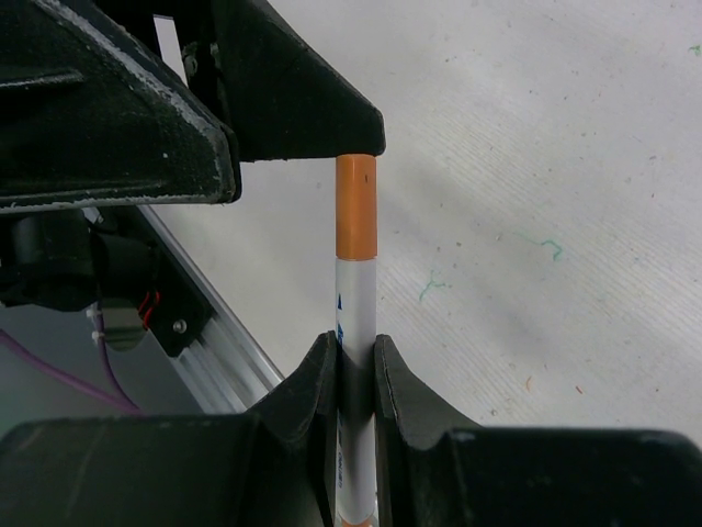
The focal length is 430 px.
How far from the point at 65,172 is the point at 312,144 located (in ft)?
0.22

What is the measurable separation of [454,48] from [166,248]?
13.22 inches

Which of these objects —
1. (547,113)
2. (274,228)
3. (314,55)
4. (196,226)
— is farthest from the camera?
(196,226)

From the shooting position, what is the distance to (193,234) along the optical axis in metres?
0.45

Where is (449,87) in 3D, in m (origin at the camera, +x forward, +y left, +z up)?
(0.333, -0.069, 0.142)

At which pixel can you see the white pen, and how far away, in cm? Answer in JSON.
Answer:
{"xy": [357, 302], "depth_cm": 12.7}

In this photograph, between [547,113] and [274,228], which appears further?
[274,228]

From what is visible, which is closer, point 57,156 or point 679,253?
point 57,156

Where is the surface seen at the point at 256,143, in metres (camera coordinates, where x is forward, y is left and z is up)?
(0.143, 0.034, 0.042)

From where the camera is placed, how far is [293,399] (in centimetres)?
9.0

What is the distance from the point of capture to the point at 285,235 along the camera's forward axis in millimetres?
394

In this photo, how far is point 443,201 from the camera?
331mm

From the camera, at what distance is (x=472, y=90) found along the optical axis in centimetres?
32.6

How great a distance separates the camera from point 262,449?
0.133ft

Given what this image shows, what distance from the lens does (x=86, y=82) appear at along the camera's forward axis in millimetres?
80

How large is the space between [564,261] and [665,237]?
60mm

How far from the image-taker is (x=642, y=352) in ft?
0.88

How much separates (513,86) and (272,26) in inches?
9.40
